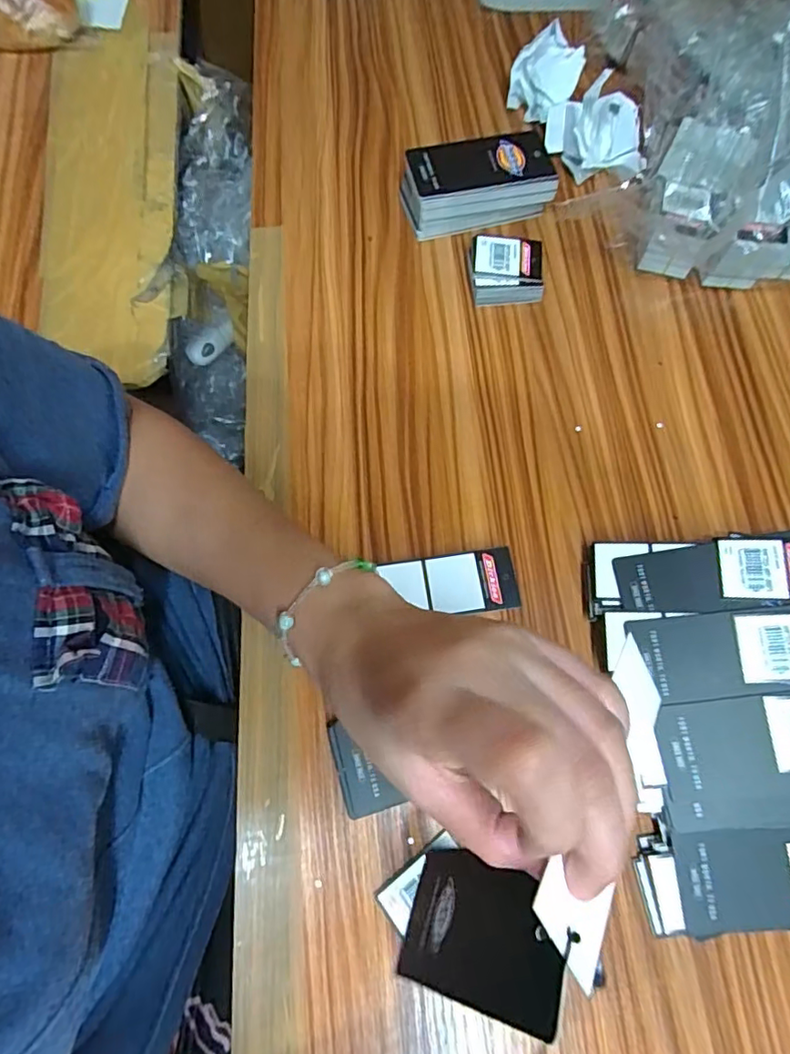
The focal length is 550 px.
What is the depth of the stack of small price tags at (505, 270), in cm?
41.5
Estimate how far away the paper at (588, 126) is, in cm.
43.8
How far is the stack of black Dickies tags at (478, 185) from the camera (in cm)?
42.8
